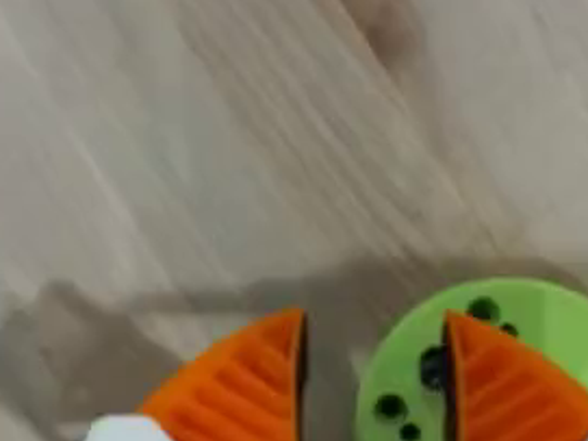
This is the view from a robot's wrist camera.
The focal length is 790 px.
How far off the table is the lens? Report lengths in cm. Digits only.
25.0
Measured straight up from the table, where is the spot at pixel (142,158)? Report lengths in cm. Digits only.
0.0
